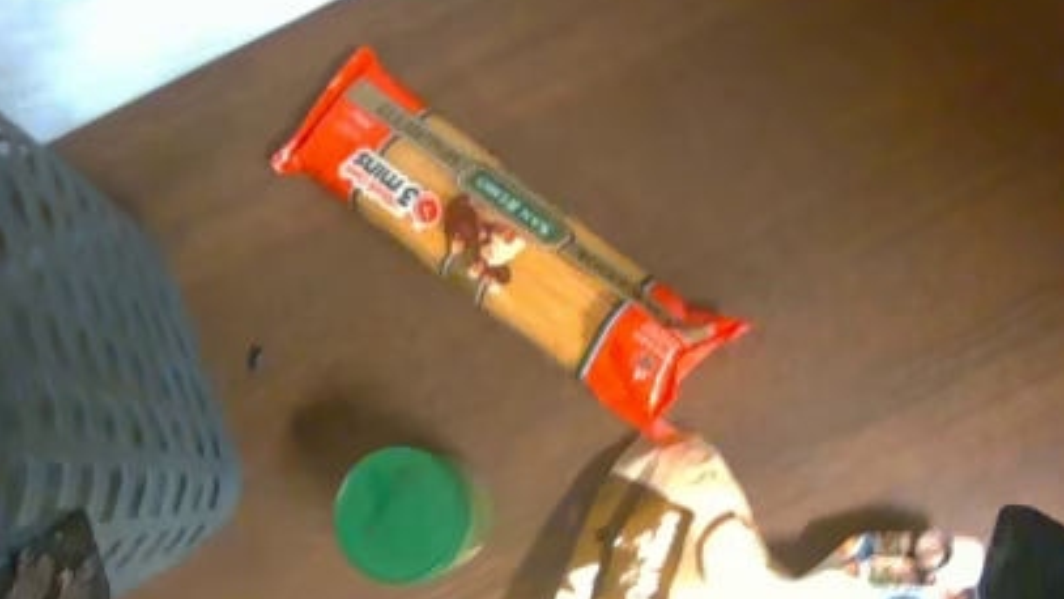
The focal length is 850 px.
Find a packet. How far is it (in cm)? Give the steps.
Location: (380, 150)
Edges: (471, 296), (542, 198)
Span in pixels = √((542 - 471)² + (296 - 198)²) = 121 px
Physical span ≈ 7.2 cm
Distance = focal length · physical span / span in pixels = 850 · 7.2 / 121 = 50.6 cm
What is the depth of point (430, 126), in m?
0.54
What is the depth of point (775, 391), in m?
0.50
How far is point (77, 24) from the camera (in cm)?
52.9
